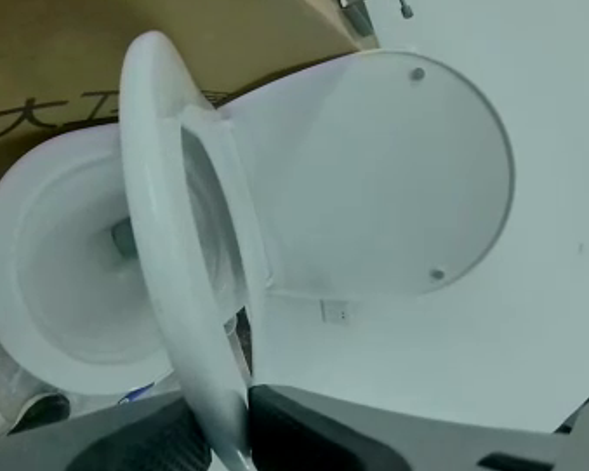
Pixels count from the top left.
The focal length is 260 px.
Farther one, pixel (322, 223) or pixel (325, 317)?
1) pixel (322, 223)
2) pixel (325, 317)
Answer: 2) pixel (325, 317)
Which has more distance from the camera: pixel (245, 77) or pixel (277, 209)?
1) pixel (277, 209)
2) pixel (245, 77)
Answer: 1) pixel (277, 209)
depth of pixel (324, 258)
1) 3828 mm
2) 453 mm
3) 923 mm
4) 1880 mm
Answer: 2) 453 mm
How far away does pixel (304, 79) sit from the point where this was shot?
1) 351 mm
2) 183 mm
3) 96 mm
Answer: 1) 351 mm
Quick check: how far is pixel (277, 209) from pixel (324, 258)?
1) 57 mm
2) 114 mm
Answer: 2) 114 mm
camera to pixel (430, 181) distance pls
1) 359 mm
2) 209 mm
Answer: 1) 359 mm
